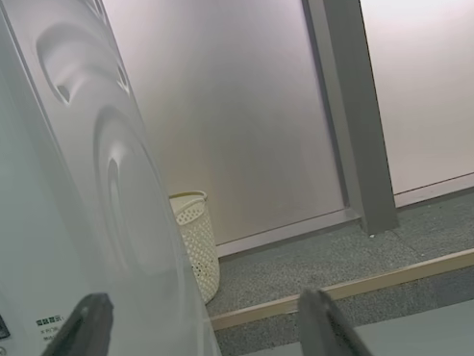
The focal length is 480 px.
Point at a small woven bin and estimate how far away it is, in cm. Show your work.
Position in the image: (188, 202)
Opposite edges: (186, 193), (209, 300)
Span in the image = √((209 - 186)² + (300 - 193)²) = 109 px
Actual span ≈ 26.7 cm
Distance from the camera = focal length × actual span / span in the image = 480 × 26.7 / 109 = 117.6 cm
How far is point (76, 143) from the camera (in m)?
0.41
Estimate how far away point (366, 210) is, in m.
1.27
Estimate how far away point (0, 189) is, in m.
0.34
